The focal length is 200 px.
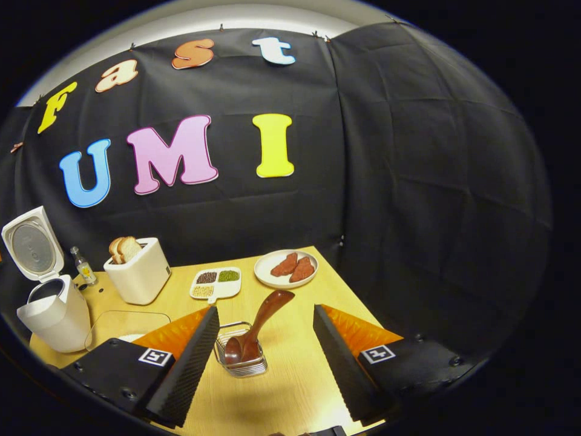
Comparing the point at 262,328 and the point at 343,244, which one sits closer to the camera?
the point at 262,328

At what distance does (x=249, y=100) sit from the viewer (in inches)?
26.24

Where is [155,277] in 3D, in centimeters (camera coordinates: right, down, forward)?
(-42.6, 21.6, 48.2)

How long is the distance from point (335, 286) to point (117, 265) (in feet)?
2.056

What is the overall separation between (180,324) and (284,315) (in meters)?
0.373

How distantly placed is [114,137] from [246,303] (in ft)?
2.882

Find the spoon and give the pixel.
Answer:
[258, 324]

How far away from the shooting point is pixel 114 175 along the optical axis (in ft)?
1.712

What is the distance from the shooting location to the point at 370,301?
0.884m

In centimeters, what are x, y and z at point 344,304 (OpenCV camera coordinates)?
(14.3, 24.2, 43.1)

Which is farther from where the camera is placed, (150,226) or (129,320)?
(150,226)

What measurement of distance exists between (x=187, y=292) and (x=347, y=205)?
855mm

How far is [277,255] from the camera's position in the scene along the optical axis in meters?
0.683

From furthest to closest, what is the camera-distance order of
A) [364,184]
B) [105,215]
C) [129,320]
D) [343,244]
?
[343,244] > [364,184] > [105,215] > [129,320]

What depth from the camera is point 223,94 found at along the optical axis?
0.617 metres

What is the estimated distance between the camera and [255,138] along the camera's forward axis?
28.60 inches

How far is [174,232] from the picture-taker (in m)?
0.692

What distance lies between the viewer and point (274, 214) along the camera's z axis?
2.781ft
